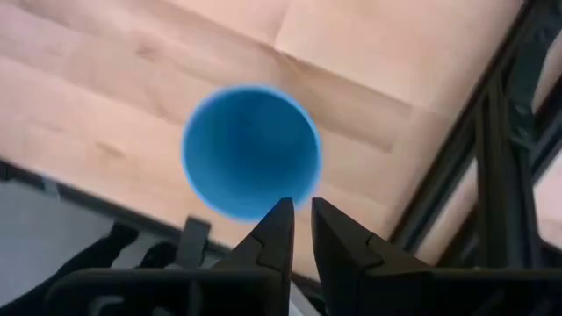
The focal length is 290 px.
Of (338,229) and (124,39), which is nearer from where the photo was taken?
(338,229)

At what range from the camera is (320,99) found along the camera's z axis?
241 mm

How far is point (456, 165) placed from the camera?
229 mm

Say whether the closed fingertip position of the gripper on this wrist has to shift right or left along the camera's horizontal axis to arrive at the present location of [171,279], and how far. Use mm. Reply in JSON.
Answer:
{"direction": "left", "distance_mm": 23}

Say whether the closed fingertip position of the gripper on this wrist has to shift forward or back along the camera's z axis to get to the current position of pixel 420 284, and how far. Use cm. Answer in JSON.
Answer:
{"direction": "back", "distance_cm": 6.9}

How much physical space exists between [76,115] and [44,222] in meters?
0.139

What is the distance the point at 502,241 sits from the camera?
0.518ft

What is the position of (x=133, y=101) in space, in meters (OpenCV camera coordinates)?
(-0.132, -0.053, 0.257)

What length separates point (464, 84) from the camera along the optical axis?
22.6 cm

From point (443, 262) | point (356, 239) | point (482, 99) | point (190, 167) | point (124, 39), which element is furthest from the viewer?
point (443, 262)

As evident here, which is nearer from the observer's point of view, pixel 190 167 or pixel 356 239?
pixel 356 239

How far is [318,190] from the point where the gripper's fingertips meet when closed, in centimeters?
15.8

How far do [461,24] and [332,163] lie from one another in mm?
146

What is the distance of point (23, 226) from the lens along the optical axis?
31.8 centimetres

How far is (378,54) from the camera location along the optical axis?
0.226 metres

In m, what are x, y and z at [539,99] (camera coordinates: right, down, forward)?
(0.202, -0.046, 0.218)

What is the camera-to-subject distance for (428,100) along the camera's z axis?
9.15 inches

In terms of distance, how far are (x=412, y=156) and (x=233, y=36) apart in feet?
0.601

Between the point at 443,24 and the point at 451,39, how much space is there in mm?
13

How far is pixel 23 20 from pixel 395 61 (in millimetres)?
320

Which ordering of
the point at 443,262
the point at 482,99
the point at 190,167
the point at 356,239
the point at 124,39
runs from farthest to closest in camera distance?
1. the point at 443,262
2. the point at 124,39
3. the point at 482,99
4. the point at 190,167
5. the point at 356,239

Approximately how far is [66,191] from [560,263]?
46.9 centimetres

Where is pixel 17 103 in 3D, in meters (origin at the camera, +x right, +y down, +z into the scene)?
(-0.250, -0.054, 0.269)

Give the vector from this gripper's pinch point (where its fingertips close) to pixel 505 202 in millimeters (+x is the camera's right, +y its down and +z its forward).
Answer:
(122, 7, 55)

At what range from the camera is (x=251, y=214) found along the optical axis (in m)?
0.166

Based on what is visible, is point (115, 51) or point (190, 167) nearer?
point (190, 167)

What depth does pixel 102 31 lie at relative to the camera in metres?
0.242
